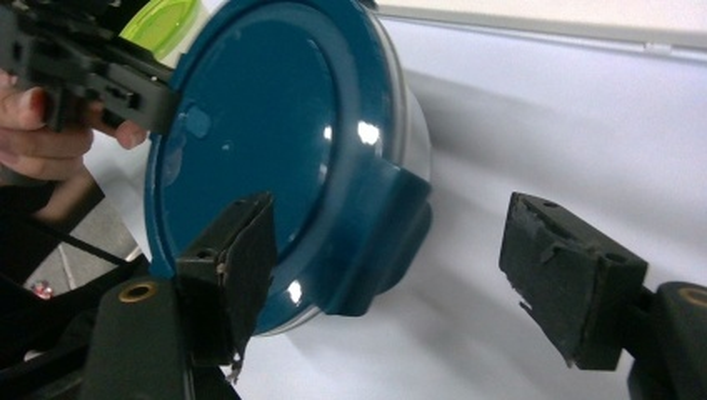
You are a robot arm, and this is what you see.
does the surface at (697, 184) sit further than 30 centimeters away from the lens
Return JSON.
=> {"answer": false}
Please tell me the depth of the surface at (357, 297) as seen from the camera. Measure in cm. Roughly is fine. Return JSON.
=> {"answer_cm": 11}
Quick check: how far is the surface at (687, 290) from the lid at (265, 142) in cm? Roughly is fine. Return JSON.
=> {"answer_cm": 13}
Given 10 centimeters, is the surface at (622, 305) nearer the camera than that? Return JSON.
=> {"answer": true}
